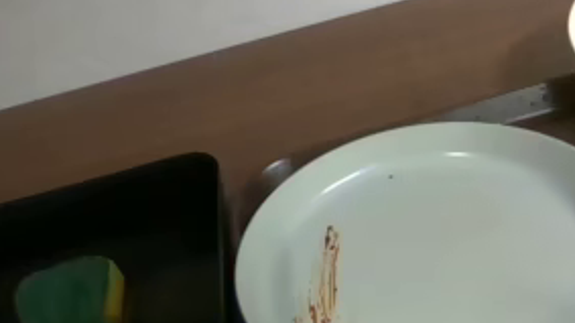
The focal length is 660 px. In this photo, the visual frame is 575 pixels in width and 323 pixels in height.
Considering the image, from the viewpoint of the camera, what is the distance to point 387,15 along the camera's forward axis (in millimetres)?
588

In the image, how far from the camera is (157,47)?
24.53 inches

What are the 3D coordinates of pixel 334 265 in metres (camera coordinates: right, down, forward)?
(0.023, 0.053, 0.343)

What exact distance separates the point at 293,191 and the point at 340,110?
0.118m

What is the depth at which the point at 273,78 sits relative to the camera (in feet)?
1.792

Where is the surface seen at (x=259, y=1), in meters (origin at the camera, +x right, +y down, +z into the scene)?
(-0.027, -0.148, 0.602)

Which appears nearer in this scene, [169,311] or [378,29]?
[169,311]

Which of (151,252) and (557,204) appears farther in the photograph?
(151,252)

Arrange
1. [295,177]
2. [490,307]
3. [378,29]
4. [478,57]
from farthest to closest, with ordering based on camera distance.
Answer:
[378,29], [478,57], [295,177], [490,307]

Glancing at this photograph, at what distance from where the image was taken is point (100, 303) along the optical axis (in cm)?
32.3

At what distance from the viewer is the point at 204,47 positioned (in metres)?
0.626

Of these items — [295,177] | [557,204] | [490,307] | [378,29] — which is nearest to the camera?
[490,307]

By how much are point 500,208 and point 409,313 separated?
82 millimetres

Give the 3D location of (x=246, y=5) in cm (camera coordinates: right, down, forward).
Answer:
(-3.8, -14.5, 60.3)

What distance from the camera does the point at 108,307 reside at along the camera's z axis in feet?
1.053

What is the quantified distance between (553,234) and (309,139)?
17.8 centimetres

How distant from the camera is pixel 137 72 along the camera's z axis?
63.4cm

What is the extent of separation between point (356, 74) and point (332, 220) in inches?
6.89

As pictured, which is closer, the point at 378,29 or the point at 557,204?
the point at 557,204

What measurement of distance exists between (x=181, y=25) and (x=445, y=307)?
0.400 metres

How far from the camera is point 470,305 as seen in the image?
0.994ft

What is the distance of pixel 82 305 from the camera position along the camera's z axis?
0.324 meters

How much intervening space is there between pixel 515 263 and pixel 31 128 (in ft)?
1.453
